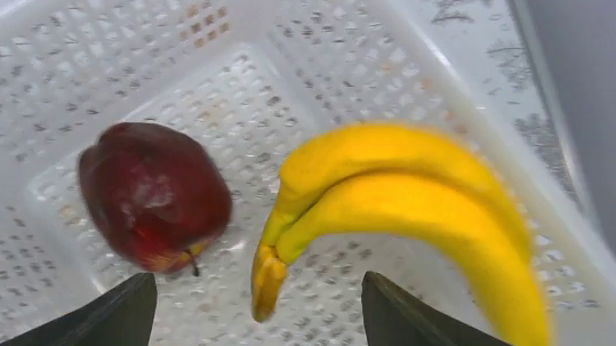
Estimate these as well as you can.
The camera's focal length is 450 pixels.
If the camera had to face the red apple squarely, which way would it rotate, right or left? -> left
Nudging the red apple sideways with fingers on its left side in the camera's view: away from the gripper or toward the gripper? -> toward the gripper
